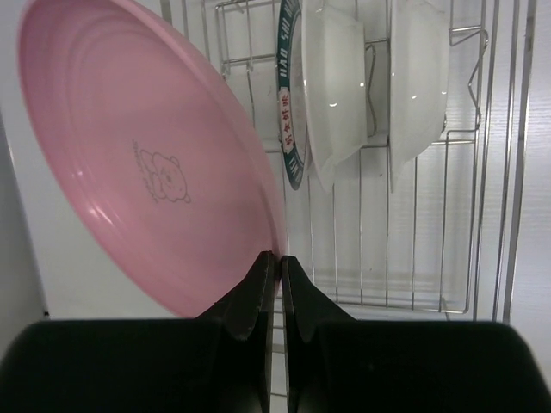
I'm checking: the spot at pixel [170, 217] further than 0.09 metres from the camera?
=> yes
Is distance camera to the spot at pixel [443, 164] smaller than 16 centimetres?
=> no
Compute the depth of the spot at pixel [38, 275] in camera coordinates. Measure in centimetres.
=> 62.2 centimetres
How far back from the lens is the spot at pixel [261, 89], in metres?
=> 0.415 metres
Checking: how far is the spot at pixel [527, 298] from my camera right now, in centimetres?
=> 38.0 centimetres
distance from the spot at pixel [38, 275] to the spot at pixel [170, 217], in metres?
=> 0.588 metres
